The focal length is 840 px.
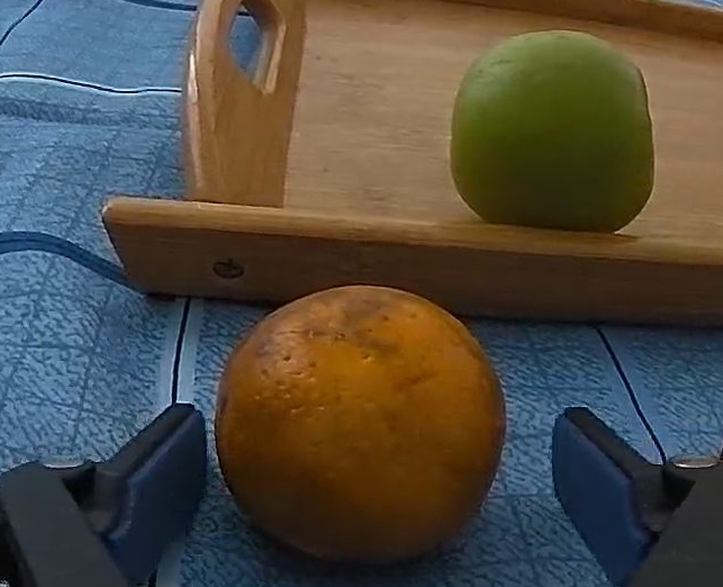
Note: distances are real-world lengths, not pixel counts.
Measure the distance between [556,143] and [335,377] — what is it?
10.1 centimetres

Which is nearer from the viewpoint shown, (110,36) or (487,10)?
(110,36)

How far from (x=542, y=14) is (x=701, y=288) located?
0.793 ft

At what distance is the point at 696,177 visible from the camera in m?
0.29

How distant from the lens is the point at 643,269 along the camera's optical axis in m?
0.21

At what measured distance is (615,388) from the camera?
0.20m

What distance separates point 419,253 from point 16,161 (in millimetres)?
136

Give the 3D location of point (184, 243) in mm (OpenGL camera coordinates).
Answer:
(-43, 12, -202)

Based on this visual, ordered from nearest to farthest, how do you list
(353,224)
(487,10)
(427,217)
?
(353,224) → (427,217) → (487,10)

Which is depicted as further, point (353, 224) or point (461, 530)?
point (353, 224)

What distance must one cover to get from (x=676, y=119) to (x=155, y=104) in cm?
20.7

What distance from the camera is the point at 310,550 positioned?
0.14m

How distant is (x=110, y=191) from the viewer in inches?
9.46

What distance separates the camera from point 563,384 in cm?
20.0

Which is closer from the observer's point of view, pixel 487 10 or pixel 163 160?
pixel 163 160

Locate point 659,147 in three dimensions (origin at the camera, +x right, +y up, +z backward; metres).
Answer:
(0.114, 0.054, -0.303)

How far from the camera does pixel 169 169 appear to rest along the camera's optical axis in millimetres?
254

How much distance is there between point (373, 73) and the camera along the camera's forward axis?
0.32m

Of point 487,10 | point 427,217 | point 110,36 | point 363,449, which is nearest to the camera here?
point 363,449

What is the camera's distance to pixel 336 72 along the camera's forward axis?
1.060 feet

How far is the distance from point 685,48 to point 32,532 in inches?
16.01

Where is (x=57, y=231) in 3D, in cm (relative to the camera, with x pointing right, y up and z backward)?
(-8.3, 1.6, -21.9)

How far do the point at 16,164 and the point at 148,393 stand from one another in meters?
0.11
